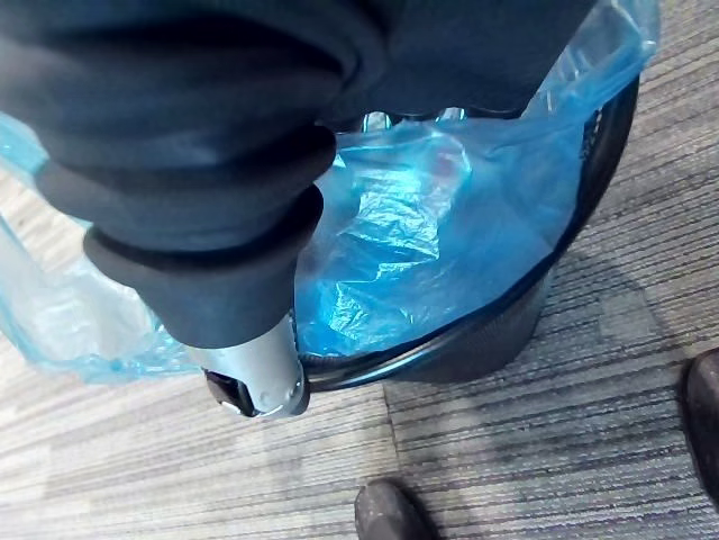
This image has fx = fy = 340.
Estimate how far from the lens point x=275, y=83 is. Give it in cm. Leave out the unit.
4.3

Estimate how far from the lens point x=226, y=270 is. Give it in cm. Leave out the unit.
6.1

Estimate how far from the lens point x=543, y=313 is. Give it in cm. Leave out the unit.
35.5

